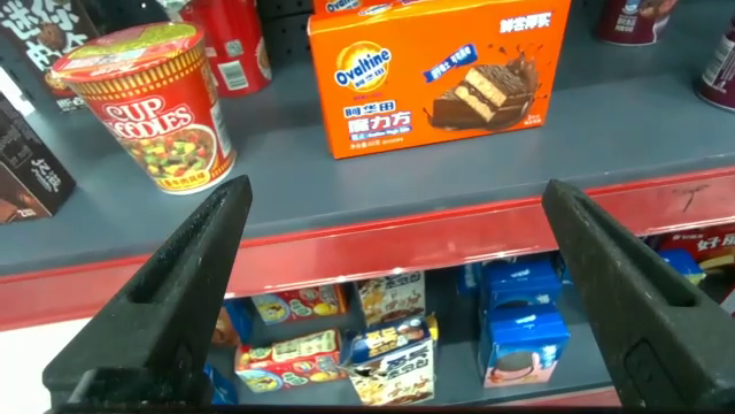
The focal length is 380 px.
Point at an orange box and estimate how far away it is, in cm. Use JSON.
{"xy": [438, 68], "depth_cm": 26.9}
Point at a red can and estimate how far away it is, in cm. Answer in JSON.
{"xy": [634, 21], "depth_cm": 38.5}
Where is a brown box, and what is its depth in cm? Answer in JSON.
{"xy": [37, 183], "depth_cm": 29.0}
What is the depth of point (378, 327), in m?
0.493
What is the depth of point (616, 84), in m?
0.352
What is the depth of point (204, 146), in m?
0.283
